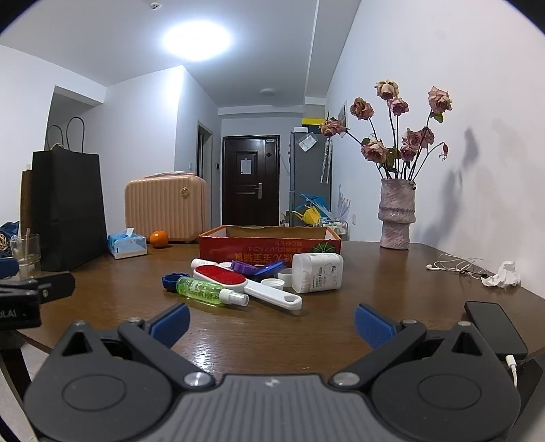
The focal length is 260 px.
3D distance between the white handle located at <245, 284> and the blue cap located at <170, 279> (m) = 0.147
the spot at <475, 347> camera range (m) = 0.065
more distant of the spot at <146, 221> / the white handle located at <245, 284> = spot at <146, 221>
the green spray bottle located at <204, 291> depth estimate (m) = 0.376
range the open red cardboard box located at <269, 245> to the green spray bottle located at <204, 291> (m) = 0.223
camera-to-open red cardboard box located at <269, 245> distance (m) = 0.566
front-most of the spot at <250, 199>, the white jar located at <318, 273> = white jar located at <318, 273>
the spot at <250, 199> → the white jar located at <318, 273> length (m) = 4.862
